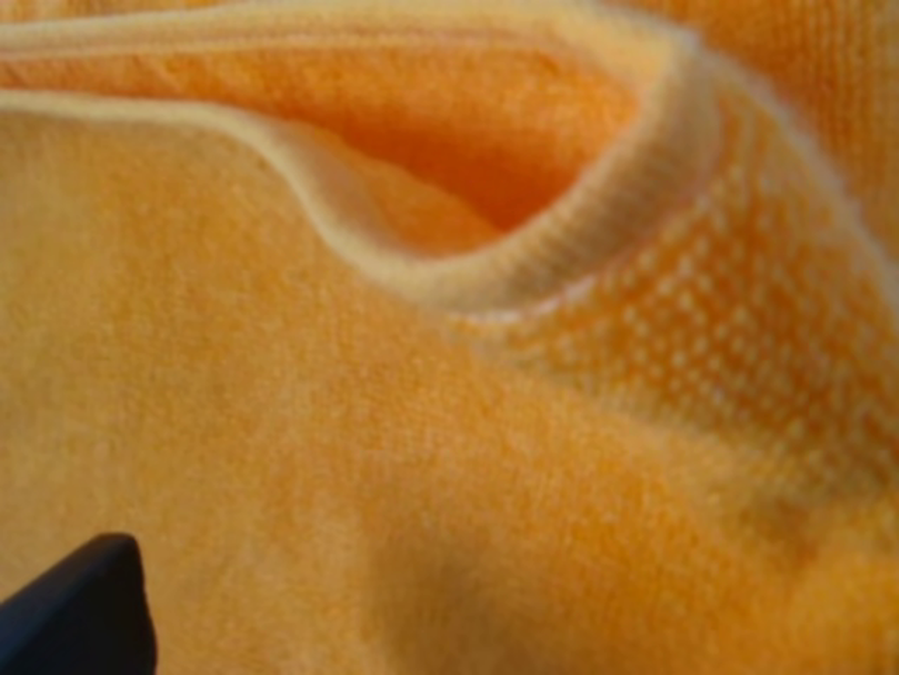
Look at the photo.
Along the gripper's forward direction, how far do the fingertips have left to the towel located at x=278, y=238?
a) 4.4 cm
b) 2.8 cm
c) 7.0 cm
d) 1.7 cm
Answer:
a
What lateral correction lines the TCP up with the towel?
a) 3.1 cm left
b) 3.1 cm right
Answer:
a
